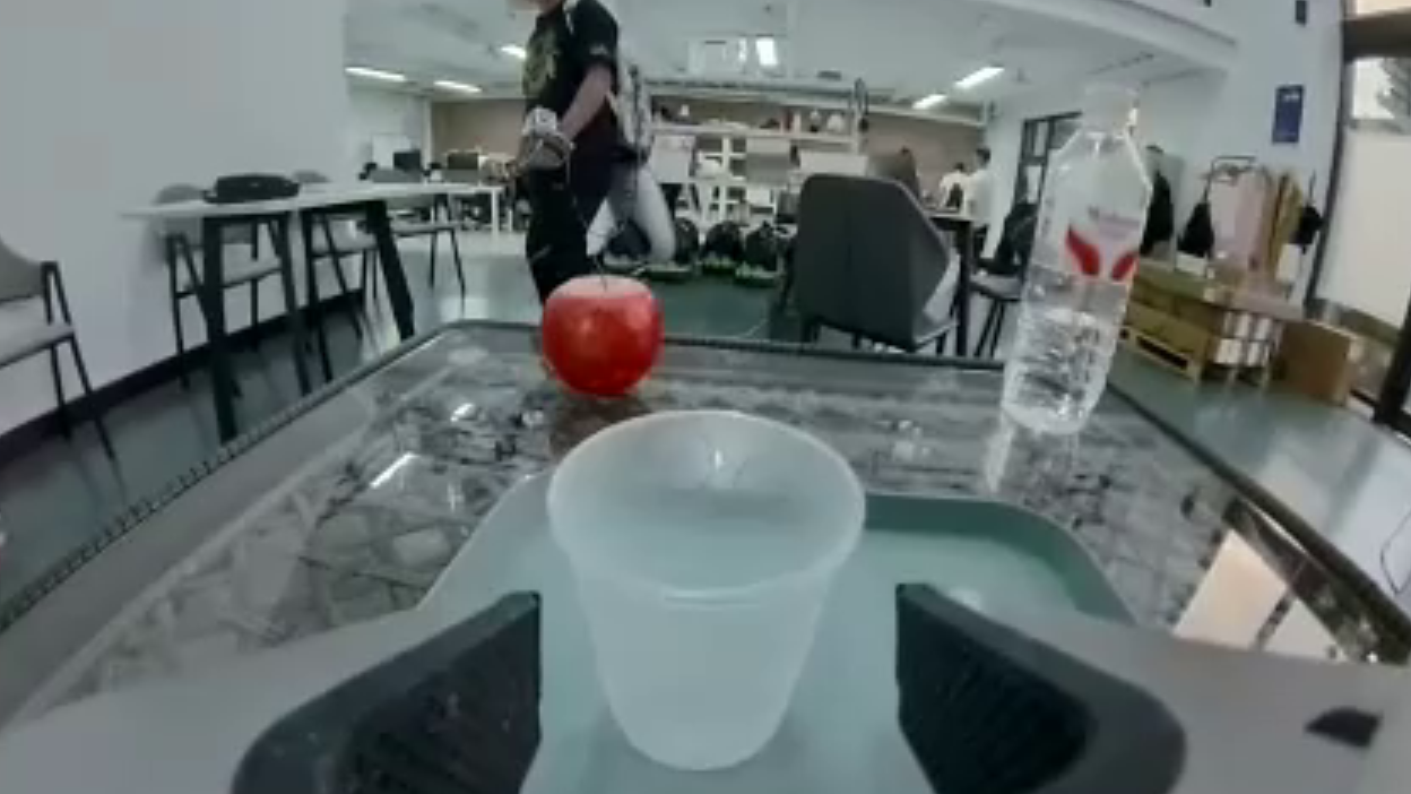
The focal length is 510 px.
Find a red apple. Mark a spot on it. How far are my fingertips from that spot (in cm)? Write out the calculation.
Where the fingertips would meet: at (746, 585), depth ≈ 11.0 cm
Red apple: at (602, 334), depth ≈ 30.2 cm
Ahead = object depth - fingertip depth = 30.2 - 11.0 = 19.2 cm
Right of the fingertips ≈ -7.4 cm
Down from the fingertips ≈ -6.3 cm
Distance = √(ahead² + right² + down²) = √(19.2² + (-7.4)² + (-6.3)²) = 21.5 cm
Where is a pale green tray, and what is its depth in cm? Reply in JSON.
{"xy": [1056, 558], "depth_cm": 19.0}
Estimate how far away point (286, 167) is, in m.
2.051
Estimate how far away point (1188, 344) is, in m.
2.546
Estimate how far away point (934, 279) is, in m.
1.192
